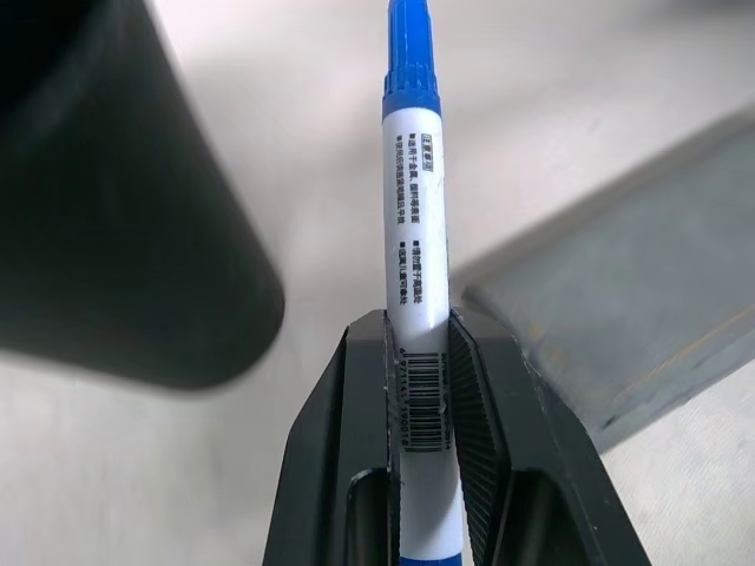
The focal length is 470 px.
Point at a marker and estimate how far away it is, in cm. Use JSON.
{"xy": [413, 129], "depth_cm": 10.4}
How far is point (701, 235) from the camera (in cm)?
17.1
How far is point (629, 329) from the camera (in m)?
0.160
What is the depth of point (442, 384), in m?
0.091
